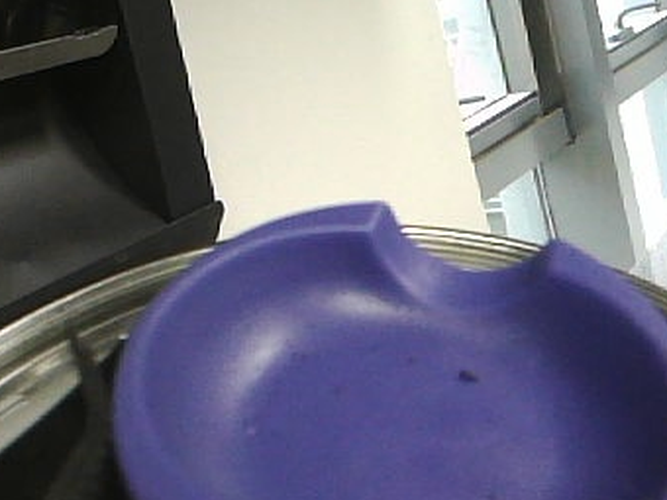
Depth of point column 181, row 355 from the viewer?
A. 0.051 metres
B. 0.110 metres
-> B
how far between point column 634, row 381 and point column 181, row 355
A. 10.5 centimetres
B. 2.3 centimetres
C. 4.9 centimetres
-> C
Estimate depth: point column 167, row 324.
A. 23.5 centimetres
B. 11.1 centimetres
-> B
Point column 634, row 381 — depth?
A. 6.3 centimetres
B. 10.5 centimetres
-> B
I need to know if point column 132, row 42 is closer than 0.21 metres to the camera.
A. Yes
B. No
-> B
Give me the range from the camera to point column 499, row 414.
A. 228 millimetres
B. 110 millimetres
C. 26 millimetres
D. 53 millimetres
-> B
